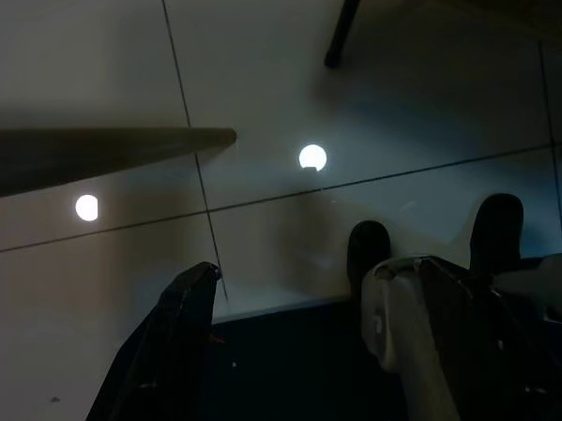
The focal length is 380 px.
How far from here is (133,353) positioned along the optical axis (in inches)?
2.93

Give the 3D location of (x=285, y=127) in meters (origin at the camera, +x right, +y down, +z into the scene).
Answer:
(0.008, -0.142, 0.652)

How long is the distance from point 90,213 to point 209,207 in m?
0.227

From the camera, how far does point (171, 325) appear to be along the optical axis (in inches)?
3.10

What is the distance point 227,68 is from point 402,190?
364 millimetres

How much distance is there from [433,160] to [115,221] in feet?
1.887

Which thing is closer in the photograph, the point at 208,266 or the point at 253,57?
the point at 208,266

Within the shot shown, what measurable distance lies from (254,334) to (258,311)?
0.041 metres

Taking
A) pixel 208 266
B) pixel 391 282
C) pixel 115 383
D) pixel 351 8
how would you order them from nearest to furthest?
pixel 115 383
pixel 208 266
pixel 391 282
pixel 351 8

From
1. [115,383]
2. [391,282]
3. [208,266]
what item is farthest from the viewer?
[391,282]

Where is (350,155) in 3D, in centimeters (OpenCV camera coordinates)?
(11.8, -9.4, 65.1)

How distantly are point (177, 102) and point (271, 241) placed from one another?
11.51 inches

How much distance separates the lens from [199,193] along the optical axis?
68.2cm

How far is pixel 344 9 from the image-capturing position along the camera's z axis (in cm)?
57.1

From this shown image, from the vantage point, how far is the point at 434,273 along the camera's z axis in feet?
0.340

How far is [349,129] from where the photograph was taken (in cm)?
64.9

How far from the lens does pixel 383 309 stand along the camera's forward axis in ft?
1.160

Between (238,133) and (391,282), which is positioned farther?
(238,133)

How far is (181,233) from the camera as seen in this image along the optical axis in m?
0.691

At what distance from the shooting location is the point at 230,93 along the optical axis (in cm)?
65.2

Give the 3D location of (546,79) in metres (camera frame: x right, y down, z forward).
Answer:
(0.434, -0.215, 0.623)

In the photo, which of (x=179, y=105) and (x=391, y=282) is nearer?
(x=391, y=282)

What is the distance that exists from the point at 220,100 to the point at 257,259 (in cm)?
28.3
